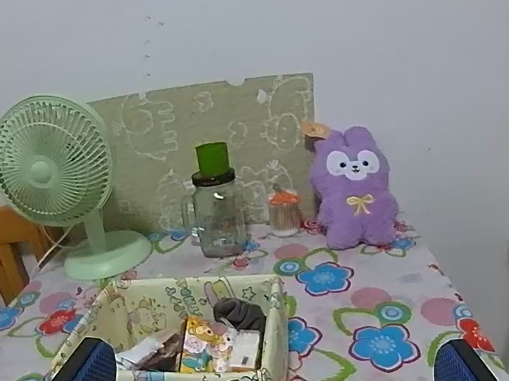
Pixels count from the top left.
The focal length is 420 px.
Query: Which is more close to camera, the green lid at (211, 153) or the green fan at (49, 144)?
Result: The green fan
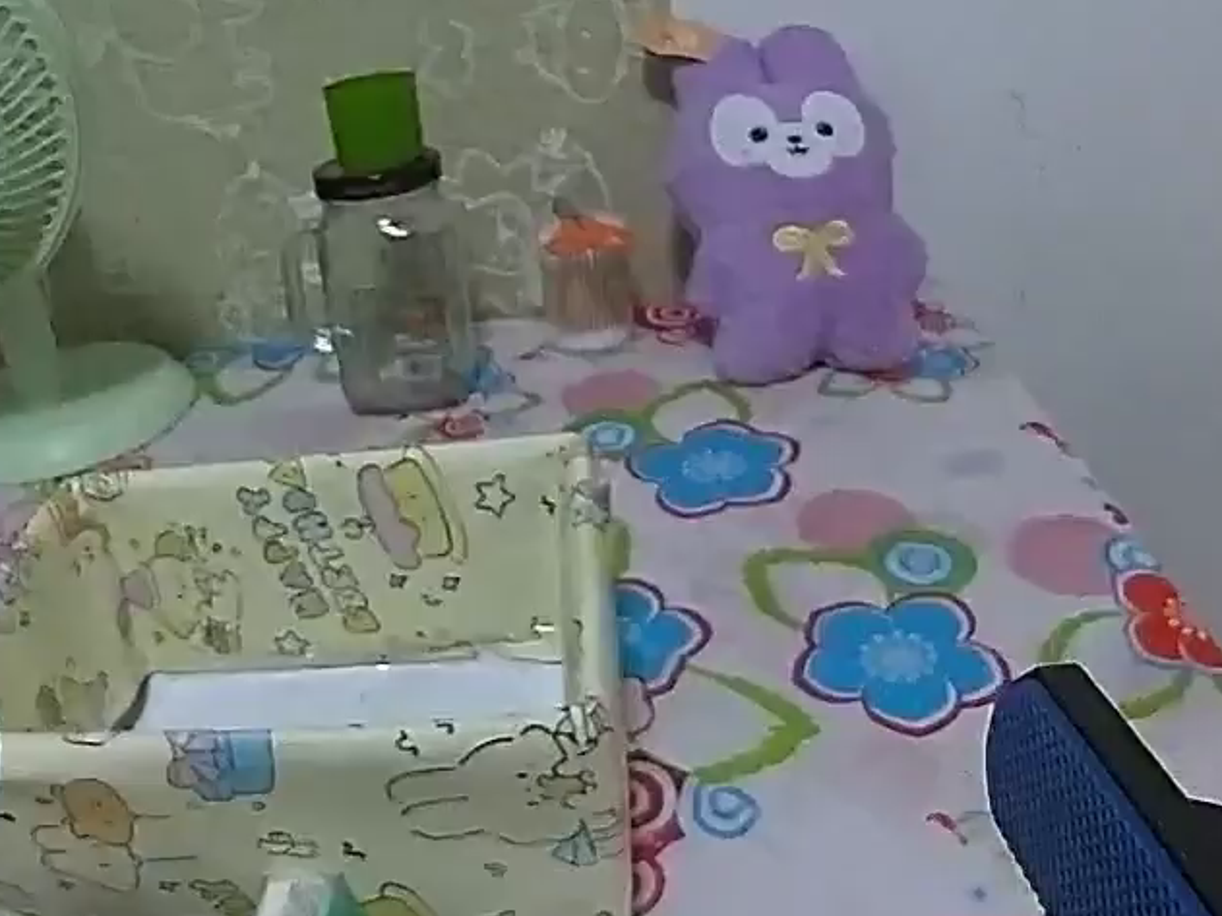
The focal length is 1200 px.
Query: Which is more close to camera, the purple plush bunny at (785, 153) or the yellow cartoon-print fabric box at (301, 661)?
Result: The yellow cartoon-print fabric box
